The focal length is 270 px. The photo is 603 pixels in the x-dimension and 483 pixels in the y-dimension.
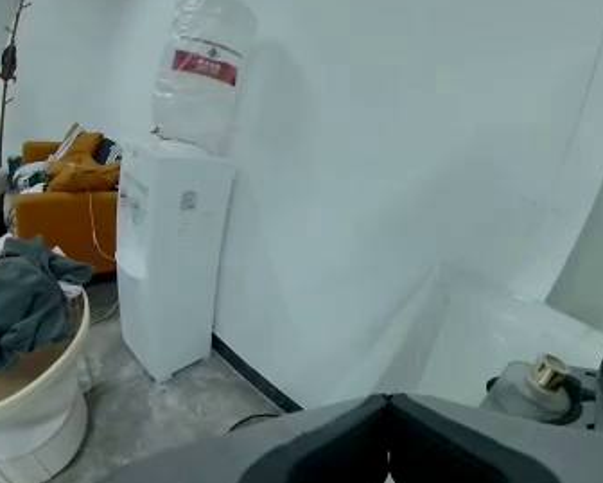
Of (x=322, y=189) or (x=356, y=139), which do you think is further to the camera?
(x=322, y=189)

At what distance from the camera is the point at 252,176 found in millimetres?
951

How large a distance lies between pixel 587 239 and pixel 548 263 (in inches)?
8.27

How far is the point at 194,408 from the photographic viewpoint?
95.2 cm

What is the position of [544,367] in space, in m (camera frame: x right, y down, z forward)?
(0.187, 0.101, 0.144)

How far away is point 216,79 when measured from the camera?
81.2 centimetres

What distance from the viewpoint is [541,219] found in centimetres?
41.8

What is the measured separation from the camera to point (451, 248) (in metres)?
0.552

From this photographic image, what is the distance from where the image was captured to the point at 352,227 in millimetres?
718

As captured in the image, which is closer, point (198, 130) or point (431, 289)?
point (431, 289)

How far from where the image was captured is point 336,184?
2.428ft

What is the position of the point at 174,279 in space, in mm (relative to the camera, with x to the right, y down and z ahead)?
(-446, 125, 957)

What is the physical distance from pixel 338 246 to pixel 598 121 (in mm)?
703

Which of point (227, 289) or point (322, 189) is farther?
point (227, 289)

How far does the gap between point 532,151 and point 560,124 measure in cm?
8.8

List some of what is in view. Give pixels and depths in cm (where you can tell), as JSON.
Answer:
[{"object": "water dispenser", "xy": [176, 257]}, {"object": "bottle", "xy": [539, 386], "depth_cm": 14.0}]

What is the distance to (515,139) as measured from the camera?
43.9cm

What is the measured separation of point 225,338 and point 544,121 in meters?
1.325
